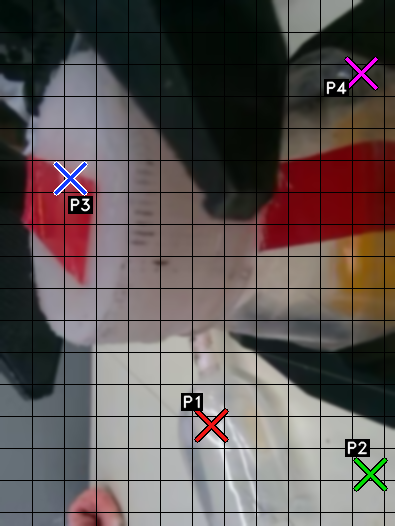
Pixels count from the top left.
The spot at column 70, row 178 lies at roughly 6.1 cm from the camera.
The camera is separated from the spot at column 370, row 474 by 21.1 cm.
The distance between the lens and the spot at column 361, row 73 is 6.2 cm.
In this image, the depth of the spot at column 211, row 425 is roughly 23.6 cm.
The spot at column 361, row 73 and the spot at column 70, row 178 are 5.3 cm apart.
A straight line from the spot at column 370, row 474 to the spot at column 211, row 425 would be 9.7 cm long.
